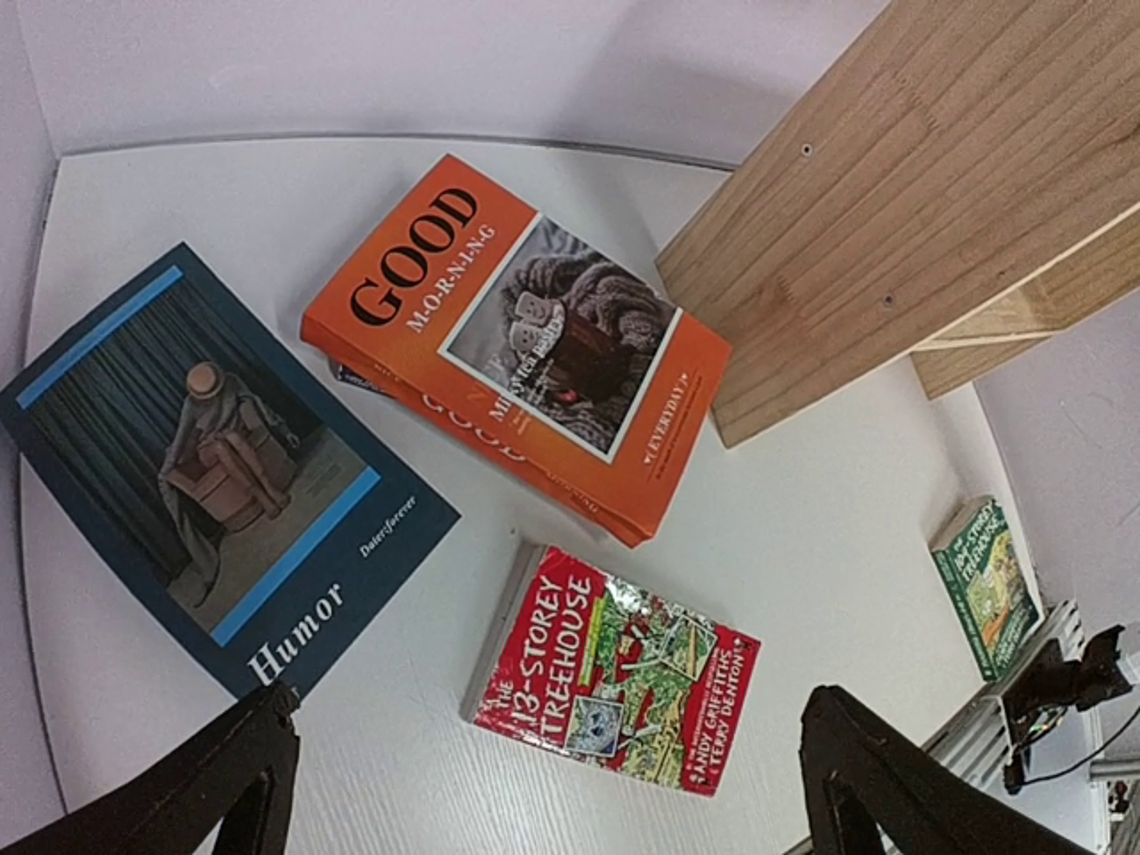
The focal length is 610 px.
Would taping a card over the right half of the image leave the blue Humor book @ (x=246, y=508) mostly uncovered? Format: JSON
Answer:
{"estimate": "yes"}
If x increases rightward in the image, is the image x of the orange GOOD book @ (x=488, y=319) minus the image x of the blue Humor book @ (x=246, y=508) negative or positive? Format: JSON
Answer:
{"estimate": "positive"}
